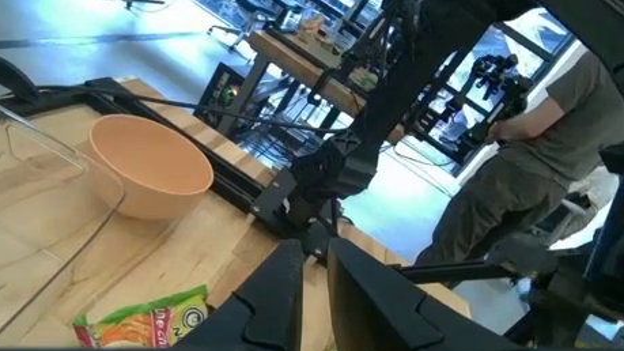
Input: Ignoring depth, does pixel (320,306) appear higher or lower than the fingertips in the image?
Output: lower
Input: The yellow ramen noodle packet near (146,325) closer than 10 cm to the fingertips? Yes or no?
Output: no
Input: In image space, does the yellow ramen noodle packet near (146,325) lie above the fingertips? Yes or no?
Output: no
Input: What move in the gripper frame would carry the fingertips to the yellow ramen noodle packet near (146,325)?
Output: 12.0 cm to the left, 17.7 cm down and 20.1 cm forward
